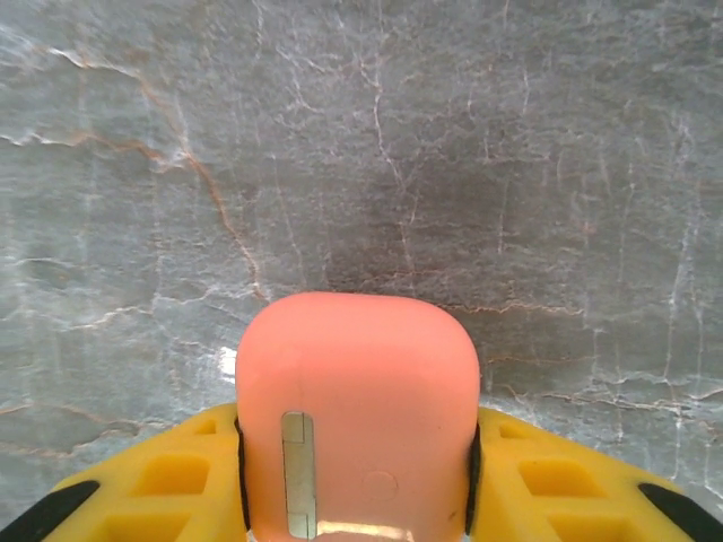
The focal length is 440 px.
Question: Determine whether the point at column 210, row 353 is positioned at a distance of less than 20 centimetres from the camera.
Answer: Yes.

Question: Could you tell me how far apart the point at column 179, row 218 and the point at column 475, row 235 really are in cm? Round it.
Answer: 7

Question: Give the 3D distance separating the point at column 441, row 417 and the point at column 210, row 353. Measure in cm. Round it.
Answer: 7

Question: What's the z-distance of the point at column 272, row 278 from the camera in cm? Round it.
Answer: 11

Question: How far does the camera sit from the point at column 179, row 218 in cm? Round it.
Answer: 11

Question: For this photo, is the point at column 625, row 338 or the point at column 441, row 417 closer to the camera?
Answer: point at column 441, row 417

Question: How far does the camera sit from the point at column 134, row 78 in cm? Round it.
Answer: 10

